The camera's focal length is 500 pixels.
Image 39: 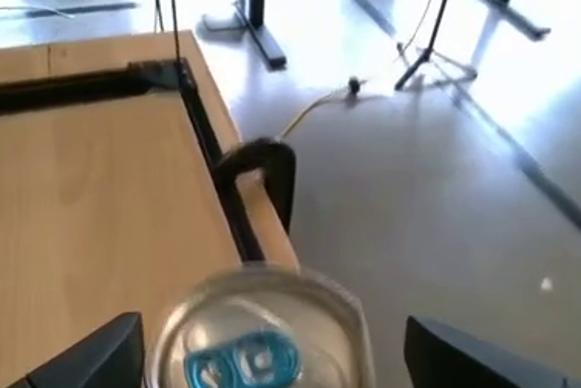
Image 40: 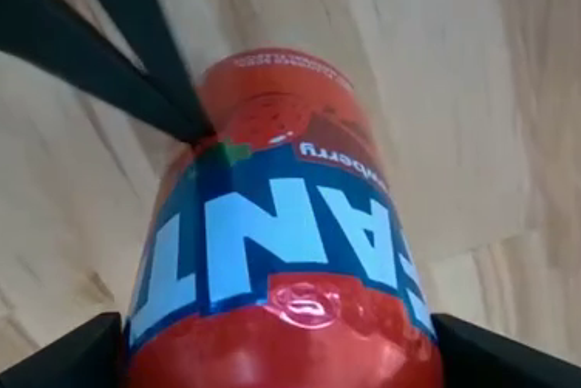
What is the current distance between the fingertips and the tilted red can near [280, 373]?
3.4 cm
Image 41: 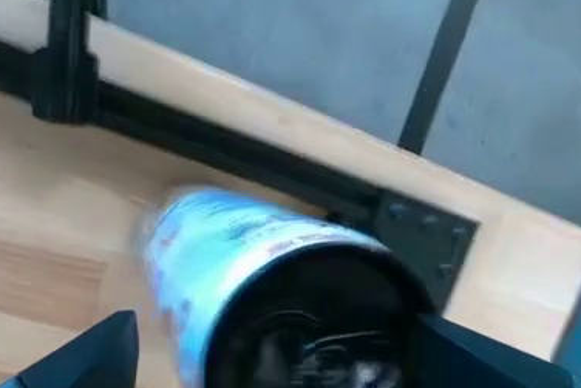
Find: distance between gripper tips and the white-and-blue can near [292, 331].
0.3 cm
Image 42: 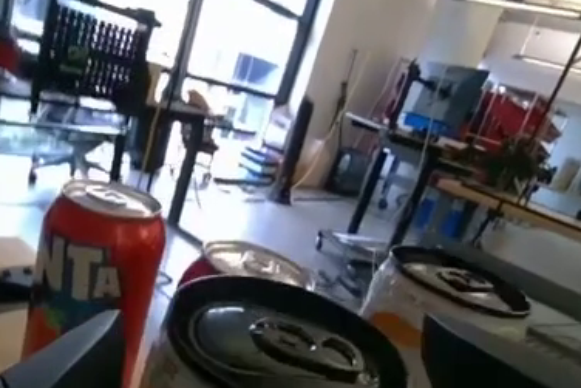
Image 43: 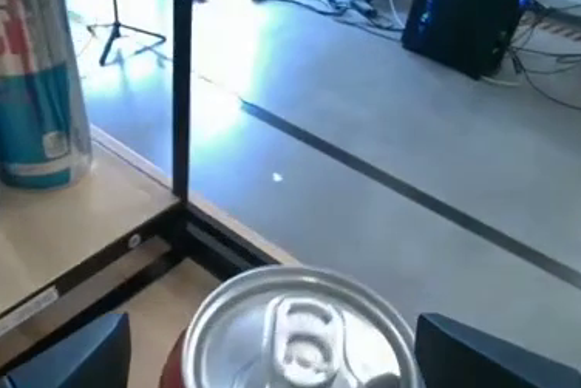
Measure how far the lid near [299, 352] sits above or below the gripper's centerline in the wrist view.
Down 0.4 cm
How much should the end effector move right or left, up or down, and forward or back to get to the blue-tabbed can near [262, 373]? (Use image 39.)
Left 0.5 cm / down 1.2 cm / forward 0.2 cm
